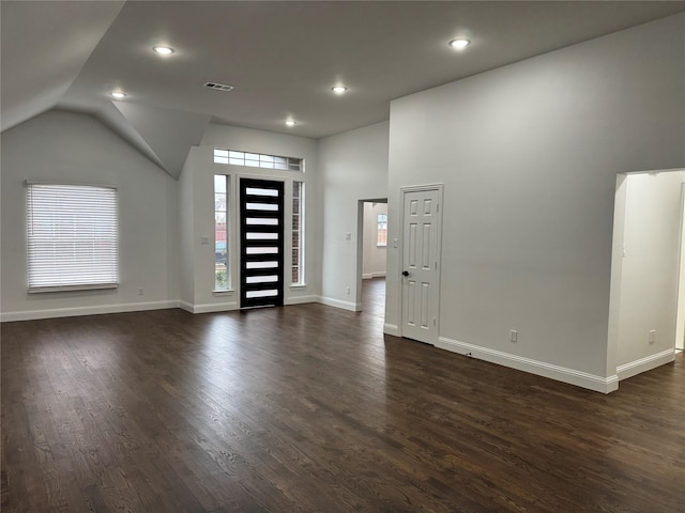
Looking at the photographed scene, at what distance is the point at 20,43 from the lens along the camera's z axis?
9.94ft

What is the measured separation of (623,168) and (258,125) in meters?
5.65

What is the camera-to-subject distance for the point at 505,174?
472 centimetres

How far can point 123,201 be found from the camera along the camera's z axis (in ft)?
24.4

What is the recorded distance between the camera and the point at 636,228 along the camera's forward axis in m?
4.58

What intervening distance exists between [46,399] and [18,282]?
386 centimetres

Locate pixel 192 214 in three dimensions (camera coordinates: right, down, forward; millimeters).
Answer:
(-2498, -702, 7426)

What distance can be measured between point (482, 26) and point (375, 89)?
1900 millimetres

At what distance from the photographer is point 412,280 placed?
5.78m

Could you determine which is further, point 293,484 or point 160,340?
point 160,340

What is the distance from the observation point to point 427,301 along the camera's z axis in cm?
559

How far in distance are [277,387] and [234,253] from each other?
4.22 m

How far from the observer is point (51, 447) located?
291 centimetres

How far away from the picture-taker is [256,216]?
808 centimetres

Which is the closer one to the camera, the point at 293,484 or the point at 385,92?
the point at 293,484

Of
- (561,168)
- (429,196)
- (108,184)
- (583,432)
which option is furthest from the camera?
(108,184)

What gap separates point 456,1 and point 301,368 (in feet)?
11.7

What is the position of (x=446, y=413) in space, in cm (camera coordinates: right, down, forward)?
(82, 124, 353)

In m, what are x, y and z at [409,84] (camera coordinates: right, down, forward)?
(0.80, -2.05, 5.33)

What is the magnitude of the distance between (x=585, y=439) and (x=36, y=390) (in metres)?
4.44

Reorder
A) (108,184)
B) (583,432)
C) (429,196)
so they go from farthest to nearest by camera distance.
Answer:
(108,184) → (429,196) → (583,432)

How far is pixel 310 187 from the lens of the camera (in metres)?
8.73

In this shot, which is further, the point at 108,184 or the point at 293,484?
the point at 108,184
